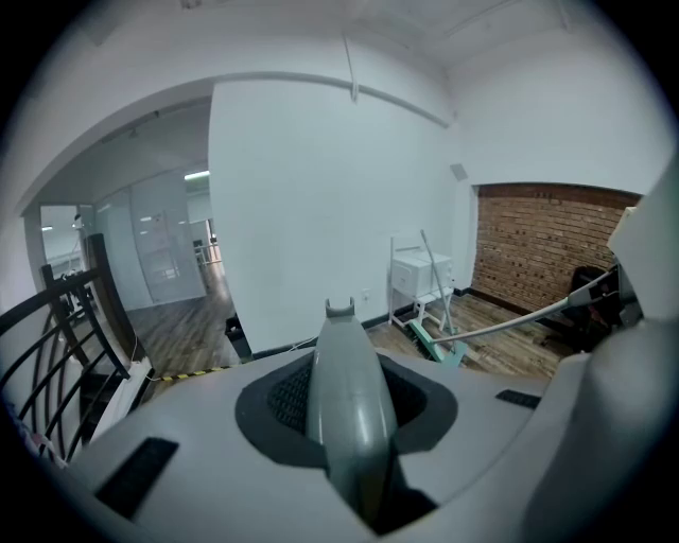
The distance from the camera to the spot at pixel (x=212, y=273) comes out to 10.6 ft.
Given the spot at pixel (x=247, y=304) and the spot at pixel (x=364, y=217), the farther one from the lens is the spot at pixel (x=364, y=217).
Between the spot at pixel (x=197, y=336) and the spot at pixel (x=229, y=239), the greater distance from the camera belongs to the spot at pixel (x=197, y=336).
